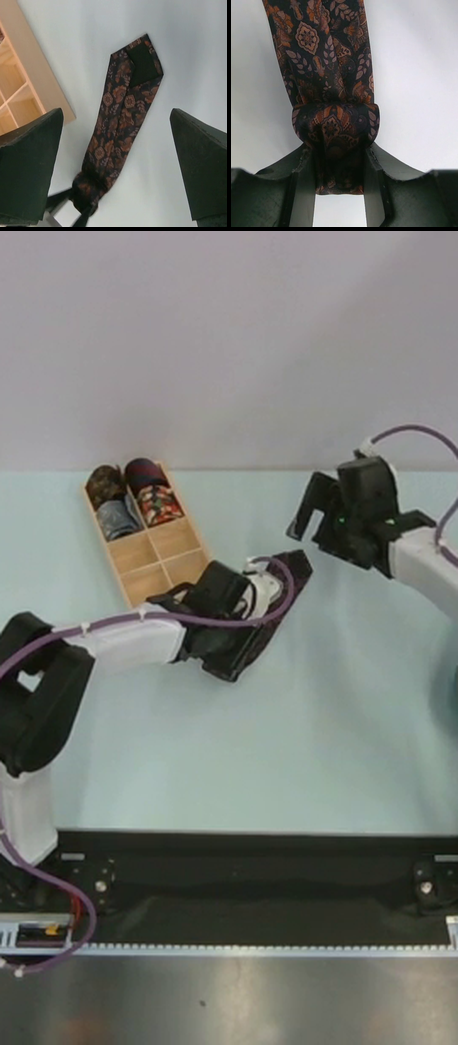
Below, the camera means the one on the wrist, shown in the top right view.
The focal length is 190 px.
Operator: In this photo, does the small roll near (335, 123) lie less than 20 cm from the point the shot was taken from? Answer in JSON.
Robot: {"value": true}
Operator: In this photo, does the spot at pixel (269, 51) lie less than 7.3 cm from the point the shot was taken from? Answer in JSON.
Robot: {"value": false}
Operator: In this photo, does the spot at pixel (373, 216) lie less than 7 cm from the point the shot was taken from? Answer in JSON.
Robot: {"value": false}
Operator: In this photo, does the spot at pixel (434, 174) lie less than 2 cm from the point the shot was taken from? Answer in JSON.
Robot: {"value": false}
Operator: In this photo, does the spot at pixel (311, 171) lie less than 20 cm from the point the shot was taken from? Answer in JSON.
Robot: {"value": true}
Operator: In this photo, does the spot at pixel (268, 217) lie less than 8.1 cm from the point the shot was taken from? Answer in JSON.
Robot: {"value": true}
